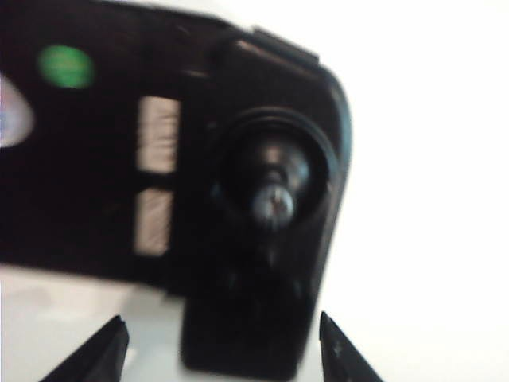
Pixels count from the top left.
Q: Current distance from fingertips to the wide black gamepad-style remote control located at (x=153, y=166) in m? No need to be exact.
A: 0.05 m
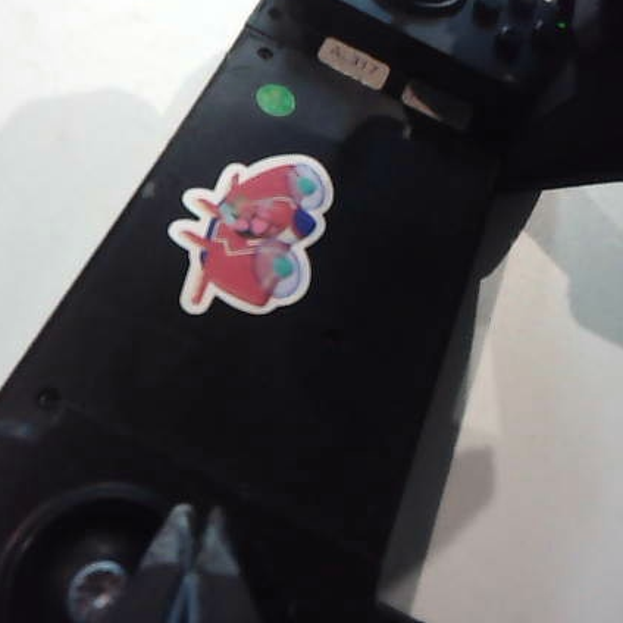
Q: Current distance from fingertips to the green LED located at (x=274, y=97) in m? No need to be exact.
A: 0.11 m
